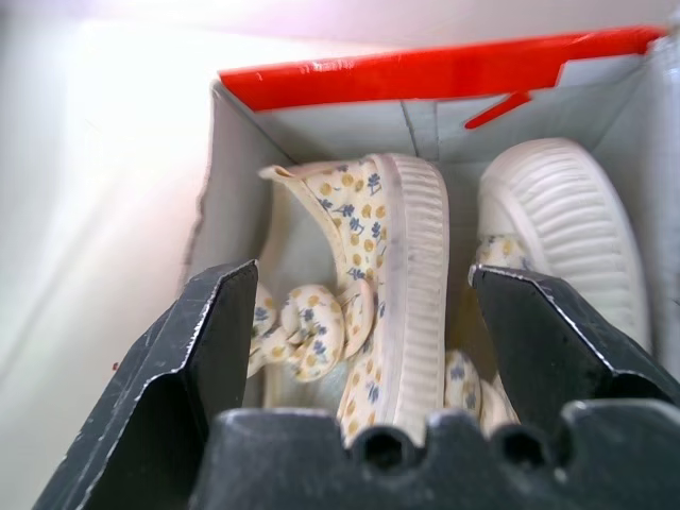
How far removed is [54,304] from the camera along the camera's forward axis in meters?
0.258

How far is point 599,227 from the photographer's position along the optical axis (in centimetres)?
12.0

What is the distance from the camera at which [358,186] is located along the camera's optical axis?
0.171m

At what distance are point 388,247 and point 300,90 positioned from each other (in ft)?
0.219

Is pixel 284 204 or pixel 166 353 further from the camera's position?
pixel 284 204

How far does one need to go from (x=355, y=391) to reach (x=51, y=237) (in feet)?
0.770

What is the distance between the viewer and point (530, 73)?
0.441ft

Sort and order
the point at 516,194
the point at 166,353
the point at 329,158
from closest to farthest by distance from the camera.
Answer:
the point at 166,353
the point at 516,194
the point at 329,158

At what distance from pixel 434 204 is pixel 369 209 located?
25 millimetres

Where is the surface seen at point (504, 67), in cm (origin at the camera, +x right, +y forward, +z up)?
(5.4, 13.3, 6.0)

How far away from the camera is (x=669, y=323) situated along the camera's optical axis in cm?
10.5

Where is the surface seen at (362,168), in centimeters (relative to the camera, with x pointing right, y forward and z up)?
(1.2, 17.1, 3.5)

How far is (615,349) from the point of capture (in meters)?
0.061

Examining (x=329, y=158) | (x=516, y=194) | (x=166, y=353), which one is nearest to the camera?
(x=166, y=353)

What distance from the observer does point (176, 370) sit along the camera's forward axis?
0.190 feet

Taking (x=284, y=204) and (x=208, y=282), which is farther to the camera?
(x=284, y=204)

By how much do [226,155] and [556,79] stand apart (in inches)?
4.79

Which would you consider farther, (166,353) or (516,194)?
(516,194)

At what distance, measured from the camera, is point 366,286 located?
0.163 metres

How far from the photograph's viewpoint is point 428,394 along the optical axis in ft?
0.435

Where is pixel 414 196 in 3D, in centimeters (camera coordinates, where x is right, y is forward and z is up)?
(3.0, 15.7, 2.2)

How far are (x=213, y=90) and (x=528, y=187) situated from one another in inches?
4.60

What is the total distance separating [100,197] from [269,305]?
0.166 meters
